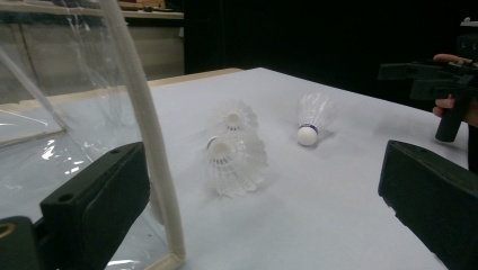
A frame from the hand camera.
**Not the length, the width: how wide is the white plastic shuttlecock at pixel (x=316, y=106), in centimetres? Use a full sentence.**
The estimated width of the white plastic shuttlecock at pixel (x=316, y=106) is 5.4 cm.

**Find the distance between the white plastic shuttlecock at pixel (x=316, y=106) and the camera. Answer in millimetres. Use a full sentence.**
Looking through the camera, the white plastic shuttlecock at pixel (x=316, y=106) is about 346 mm away.

